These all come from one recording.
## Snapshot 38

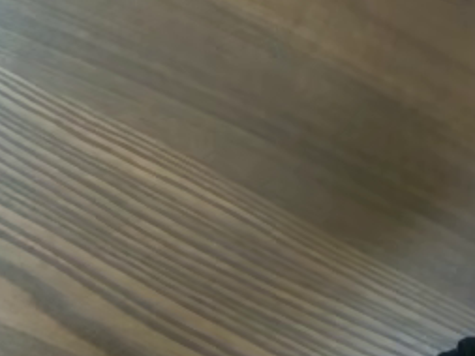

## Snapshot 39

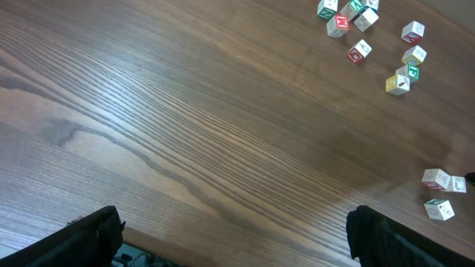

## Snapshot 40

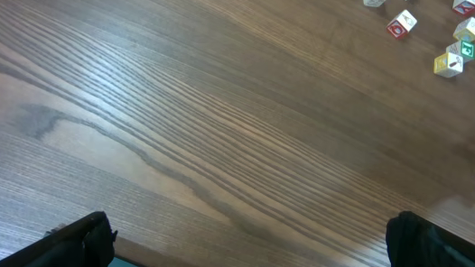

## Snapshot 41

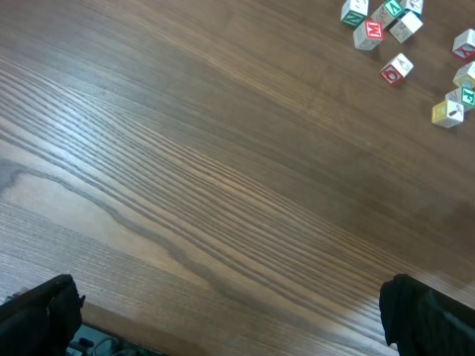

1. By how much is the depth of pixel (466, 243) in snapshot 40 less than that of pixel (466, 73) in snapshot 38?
0.449 m
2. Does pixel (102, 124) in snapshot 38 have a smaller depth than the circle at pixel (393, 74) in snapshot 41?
yes
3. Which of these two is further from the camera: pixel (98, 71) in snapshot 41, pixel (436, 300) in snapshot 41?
pixel (98, 71) in snapshot 41
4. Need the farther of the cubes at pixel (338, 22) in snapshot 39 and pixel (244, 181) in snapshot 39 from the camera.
the cubes at pixel (338, 22) in snapshot 39
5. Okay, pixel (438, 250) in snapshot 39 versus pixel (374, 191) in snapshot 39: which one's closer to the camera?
pixel (438, 250) in snapshot 39
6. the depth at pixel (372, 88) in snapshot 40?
0.462 m
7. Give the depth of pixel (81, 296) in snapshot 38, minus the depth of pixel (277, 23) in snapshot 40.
-0.068 m
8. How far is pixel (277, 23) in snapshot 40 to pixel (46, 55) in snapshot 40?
0.329 m
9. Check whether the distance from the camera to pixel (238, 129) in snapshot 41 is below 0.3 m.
no
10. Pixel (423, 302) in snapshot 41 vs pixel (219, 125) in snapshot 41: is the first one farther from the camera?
no
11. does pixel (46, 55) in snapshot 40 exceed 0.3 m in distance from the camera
yes
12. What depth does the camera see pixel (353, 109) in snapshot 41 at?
0.484 m
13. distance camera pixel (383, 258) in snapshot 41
0.447 m
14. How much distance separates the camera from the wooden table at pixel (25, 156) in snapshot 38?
0.389 m
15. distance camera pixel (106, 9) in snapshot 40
0.420 m
